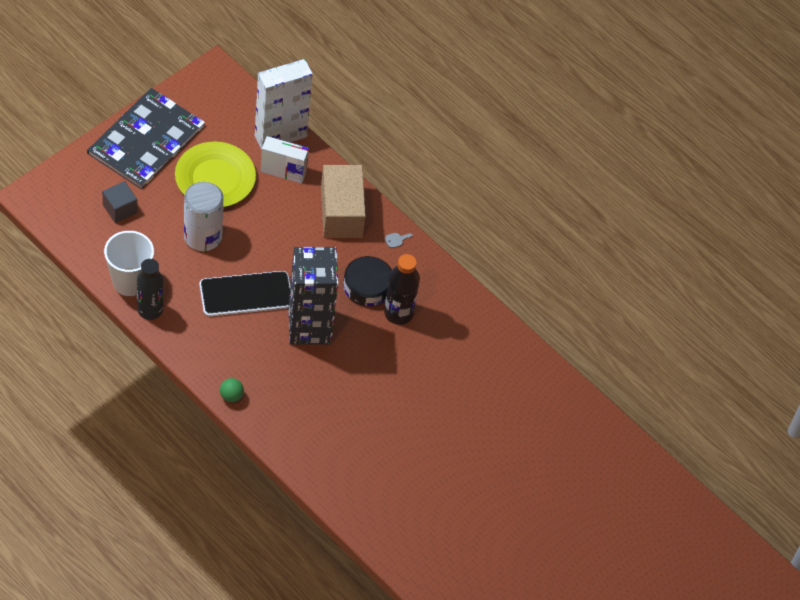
The plate near column 217, row 170 — depth?

roughly 4.0 m

I'd like the distance from the camera to the can near column 203, row 216.

roughly 3.8 m

At what distance from the camera does the spot at column 194, row 176 appear?

roughly 4.0 m

I want to know how far the plate near column 217, row 170 is from the can near column 203, row 216.

roughly 0.2 m

